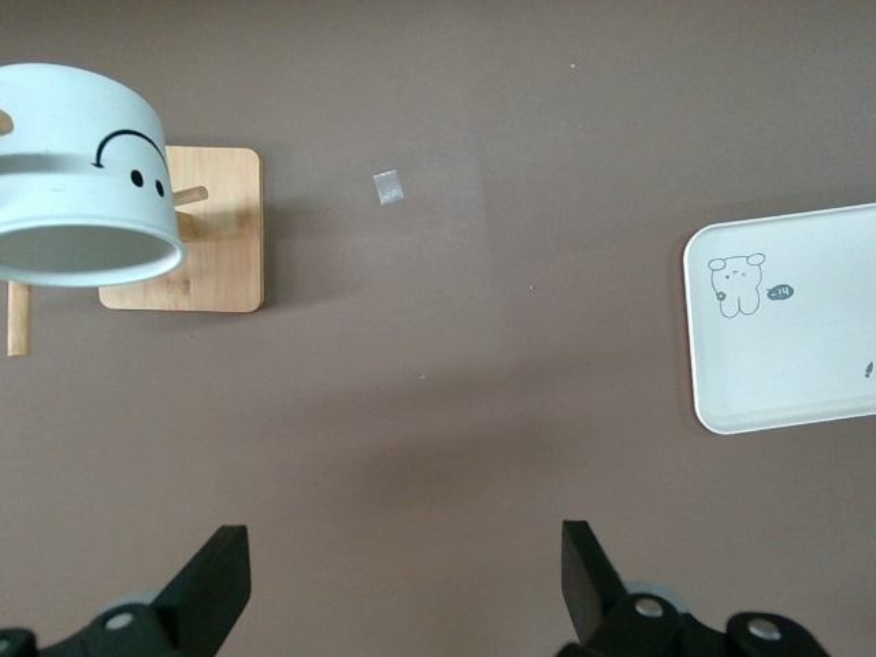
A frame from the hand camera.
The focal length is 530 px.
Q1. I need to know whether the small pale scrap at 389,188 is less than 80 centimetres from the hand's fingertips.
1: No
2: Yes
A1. 2: Yes

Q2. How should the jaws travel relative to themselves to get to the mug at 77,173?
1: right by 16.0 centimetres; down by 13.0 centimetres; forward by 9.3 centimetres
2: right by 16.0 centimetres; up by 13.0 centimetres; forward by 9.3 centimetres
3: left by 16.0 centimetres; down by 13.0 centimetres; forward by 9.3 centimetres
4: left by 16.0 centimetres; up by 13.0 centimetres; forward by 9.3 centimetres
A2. 4: left by 16.0 centimetres; up by 13.0 centimetres; forward by 9.3 centimetres

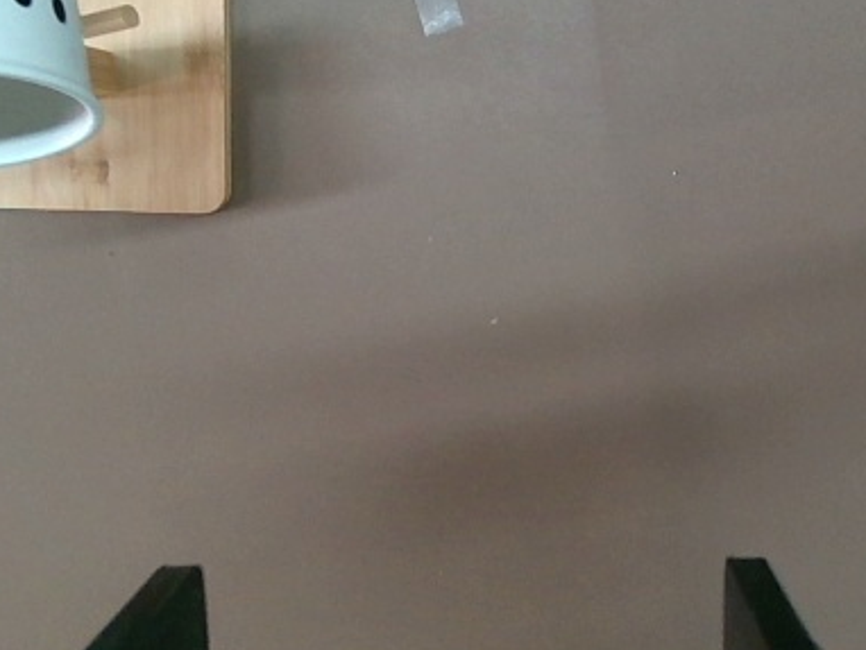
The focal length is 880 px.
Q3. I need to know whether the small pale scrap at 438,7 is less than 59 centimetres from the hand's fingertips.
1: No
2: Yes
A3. 2: Yes

